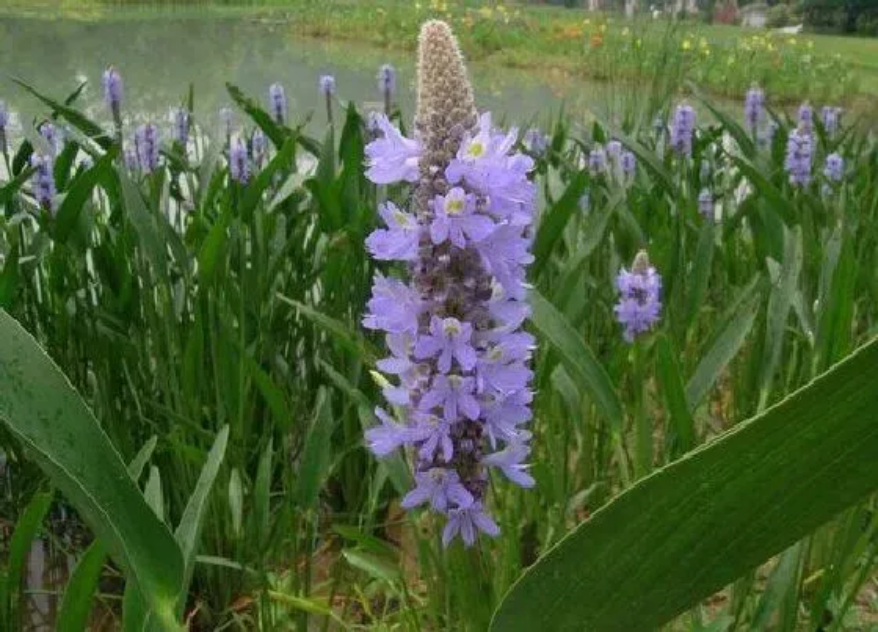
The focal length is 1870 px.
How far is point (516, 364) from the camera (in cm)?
107.0
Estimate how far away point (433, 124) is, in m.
1.022
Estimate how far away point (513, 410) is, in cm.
108.4
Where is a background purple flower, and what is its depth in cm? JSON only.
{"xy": [638, 297], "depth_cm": 156.0}
